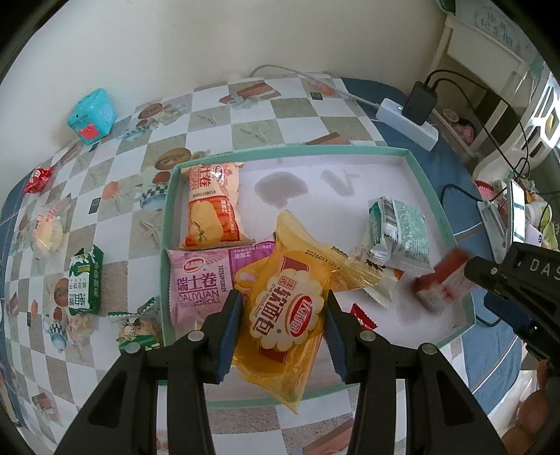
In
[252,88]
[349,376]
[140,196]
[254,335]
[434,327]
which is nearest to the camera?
[349,376]

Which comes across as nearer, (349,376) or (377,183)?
(349,376)

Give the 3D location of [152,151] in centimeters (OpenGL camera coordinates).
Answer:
(-18.3, 12.9, -25.3)

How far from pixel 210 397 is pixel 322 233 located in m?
0.189

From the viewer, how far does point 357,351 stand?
70 millimetres

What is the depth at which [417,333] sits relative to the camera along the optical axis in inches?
6.66

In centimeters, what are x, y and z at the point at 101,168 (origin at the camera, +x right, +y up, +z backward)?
(-28.7, 11.7, -24.4)

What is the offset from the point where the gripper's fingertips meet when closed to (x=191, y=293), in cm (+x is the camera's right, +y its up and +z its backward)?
(-6.4, -0.4, -1.5)

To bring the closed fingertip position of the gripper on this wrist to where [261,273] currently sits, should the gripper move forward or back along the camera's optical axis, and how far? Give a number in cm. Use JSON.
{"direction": "back", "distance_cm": 2.5}

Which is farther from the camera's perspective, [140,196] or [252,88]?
[252,88]

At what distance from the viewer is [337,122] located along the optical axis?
281 millimetres

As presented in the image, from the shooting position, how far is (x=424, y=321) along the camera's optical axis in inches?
6.83

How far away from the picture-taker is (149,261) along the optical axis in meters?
0.193

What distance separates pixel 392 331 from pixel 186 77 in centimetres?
51.0

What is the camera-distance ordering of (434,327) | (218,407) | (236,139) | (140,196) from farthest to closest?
1. (236,139)
2. (140,196)
3. (434,327)
4. (218,407)

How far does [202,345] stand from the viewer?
70 mm

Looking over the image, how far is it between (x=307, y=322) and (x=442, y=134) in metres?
0.471

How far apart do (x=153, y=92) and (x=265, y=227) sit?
1.244ft

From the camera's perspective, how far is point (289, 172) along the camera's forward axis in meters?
0.236

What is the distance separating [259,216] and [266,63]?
337 mm

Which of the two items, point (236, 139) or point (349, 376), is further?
point (236, 139)

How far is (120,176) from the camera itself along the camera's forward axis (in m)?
0.236

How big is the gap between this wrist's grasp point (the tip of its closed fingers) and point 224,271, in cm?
4.6

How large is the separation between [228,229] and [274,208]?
0.062 m

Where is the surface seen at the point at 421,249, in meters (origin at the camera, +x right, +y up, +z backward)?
(0.120, -0.007, -0.152)

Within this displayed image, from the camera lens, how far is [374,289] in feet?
0.570

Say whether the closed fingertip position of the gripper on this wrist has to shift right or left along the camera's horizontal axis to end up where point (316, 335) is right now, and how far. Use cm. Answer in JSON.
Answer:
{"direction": "right", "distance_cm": 1.9}
